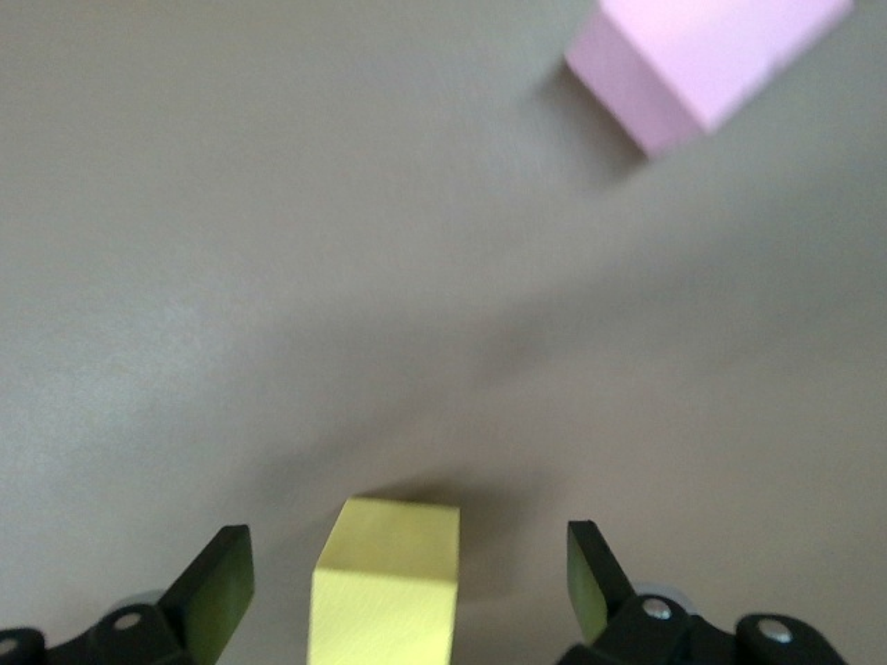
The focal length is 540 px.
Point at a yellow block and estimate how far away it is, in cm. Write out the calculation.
Location: (385, 574)
Edge pixels: (313, 579), (456, 587)
Apparent span = √((456 - 313)² + (587 - 579)²) = 143 px
Real span ≈ 5.7 cm
Depth = focal length × real span / apparent span = 540 × 5.7 / 143 = 21.5 cm
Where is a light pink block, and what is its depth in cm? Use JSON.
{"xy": [672, 65], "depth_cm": 17.9}
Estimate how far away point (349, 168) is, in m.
0.25
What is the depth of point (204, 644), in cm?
11.8
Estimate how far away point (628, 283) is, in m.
0.25
